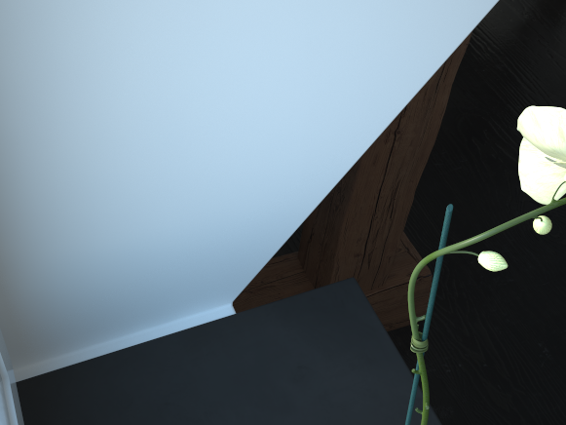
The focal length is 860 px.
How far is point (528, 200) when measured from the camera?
88.9 inches

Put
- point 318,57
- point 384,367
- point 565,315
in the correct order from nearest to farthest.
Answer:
point 318,57 → point 384,367 → point 565,315

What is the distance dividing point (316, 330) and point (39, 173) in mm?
285

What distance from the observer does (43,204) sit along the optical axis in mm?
632

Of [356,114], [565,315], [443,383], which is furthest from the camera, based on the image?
[565,315]

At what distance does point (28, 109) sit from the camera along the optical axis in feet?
1.88

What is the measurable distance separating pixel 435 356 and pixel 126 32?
58.3 inches

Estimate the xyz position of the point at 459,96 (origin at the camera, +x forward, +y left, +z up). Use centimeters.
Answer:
(257, -53, 35)

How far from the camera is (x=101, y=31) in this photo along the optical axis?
55cm

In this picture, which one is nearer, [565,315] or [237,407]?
[237,407]

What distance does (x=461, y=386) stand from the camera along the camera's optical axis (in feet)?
6.08

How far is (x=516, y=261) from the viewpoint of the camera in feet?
6.90

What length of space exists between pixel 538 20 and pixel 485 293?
1.26 metres

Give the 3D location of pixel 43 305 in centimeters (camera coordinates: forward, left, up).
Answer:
(70, 19, -7)

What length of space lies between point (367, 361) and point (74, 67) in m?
0.35

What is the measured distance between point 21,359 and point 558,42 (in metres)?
2.44

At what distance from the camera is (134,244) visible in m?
0.69

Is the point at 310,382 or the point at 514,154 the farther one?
the point at 514,154

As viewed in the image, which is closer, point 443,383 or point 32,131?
point 32,131

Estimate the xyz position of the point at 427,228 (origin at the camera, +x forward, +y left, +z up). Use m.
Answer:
(2.18, -0.37, -0.04)

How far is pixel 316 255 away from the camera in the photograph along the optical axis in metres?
1.80

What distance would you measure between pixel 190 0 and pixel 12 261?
0.24 meters

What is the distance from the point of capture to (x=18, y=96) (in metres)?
0.56
